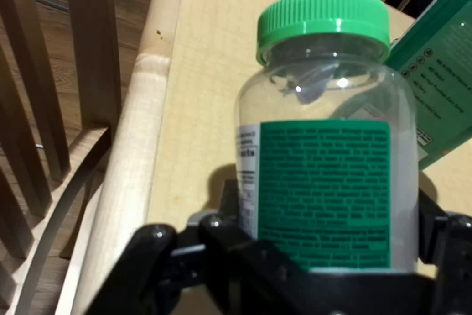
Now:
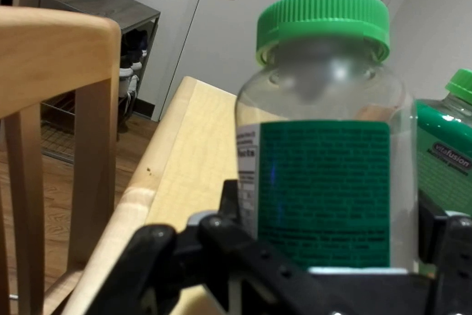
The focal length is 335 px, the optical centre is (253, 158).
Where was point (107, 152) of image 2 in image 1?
[107, 7]
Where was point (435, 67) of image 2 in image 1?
out of view
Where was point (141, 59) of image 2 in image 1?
out of view
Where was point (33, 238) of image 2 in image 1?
[50, 104]
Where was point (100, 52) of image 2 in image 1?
out of view
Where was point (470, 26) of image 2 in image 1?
out of view
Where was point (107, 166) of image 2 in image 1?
[108, 24]
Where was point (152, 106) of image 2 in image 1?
out of view
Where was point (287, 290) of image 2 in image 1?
on the gripper
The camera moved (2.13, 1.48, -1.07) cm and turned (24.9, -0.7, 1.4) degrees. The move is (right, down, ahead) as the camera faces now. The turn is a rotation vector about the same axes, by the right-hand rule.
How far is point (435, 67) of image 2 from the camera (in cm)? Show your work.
Same point in image 1: out of view, so can't triangulate
Depth ≈ 149.5 cm
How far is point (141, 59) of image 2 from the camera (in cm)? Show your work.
Same point in image 1: out of view, so can't triangulate
Depth ≈ 185.0 cm
